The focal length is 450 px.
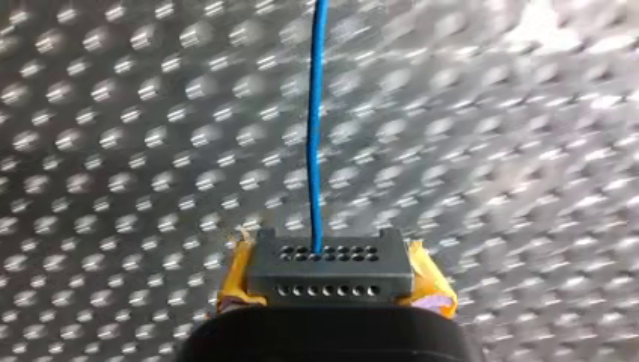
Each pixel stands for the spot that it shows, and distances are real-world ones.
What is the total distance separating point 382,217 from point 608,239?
0.331 feet

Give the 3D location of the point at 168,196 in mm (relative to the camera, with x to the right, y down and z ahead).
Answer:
(-70, 1, 207)

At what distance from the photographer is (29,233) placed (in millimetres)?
218

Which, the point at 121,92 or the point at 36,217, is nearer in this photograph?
the point at 121,92

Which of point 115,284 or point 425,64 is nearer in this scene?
point 425,64

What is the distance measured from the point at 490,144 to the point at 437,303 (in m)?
0.098

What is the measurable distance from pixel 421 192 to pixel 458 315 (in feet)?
0.222

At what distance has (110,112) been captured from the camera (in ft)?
0.637

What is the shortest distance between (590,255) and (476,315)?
2.27 inches

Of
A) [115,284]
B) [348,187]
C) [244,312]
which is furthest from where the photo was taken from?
[115,284]

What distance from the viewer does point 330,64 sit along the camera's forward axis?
0.182 metres

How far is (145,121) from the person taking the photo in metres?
0.195

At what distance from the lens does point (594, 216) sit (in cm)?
20.0

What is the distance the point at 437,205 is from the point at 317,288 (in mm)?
105

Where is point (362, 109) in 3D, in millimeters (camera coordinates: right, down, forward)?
(17, -35, 188)

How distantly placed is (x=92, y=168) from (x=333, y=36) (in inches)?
4.76

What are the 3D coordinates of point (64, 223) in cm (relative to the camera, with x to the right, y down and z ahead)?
(-12.1, 1.4, 21.5)

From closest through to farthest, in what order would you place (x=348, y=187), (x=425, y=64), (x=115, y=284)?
(x=425, y=64) → (x=348, y=187) → (x=115, y=284)

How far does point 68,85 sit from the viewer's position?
191mm

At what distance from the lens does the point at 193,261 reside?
0.716 ft

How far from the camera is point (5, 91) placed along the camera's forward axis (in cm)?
19.3

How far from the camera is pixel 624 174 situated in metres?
0.192

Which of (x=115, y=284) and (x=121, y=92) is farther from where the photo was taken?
(x=115, y=284)
